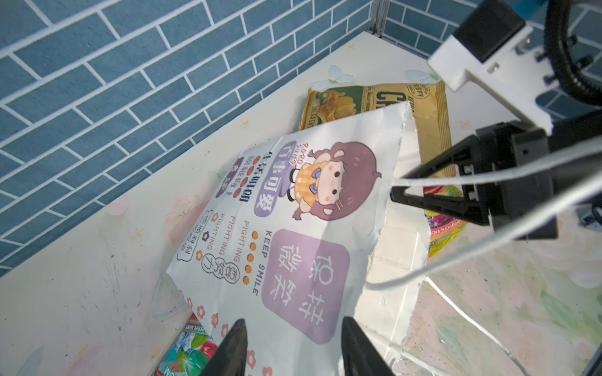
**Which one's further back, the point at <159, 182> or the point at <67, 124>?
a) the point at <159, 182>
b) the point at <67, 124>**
a

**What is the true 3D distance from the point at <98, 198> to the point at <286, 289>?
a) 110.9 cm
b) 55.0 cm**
b

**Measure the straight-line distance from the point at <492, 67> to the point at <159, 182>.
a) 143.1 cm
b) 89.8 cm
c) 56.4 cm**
c

